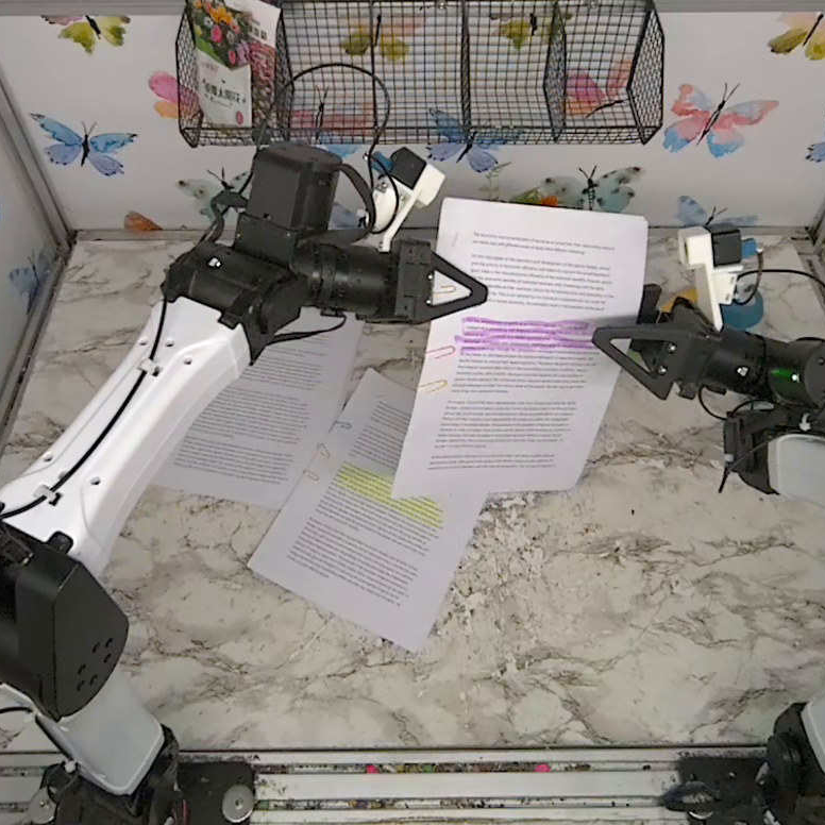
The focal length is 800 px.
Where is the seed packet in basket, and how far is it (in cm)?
(230, 30), 89.6 cm
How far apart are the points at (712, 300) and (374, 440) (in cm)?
46.9
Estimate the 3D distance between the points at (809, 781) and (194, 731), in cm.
56.1
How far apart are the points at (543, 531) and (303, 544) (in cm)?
27.9
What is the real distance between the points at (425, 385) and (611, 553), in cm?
36.5
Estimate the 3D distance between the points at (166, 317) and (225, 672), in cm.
48.1
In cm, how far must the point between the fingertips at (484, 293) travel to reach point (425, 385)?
9.6
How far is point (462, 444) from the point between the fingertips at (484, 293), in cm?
15.6
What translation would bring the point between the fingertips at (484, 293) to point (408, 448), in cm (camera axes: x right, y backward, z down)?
-6.6, -3.7, 14.3
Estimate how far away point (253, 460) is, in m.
0.99
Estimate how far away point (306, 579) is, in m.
0.90
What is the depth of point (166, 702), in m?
0.82
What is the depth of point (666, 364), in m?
0.68
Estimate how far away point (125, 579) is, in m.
0.90
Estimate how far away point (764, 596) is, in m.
0.88
